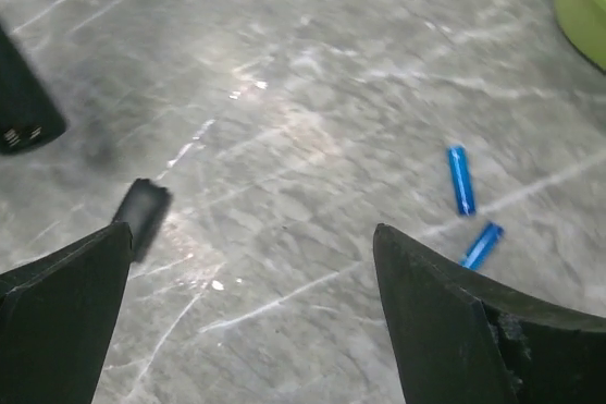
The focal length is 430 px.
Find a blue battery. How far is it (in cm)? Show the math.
Position in the image: (457, 155)
Endpoints: (455, 146), (468, 215)
Apparent size = √((468 − 455)² + (215 − 146)²) = 70 px
Actual size ≈ 4.3 cm
Depth = focal length × actual size / apparent size = 430 × 4.3 / 70 = 26.4 cm
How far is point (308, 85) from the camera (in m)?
0.298
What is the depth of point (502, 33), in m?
0.279
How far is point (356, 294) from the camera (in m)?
0.272
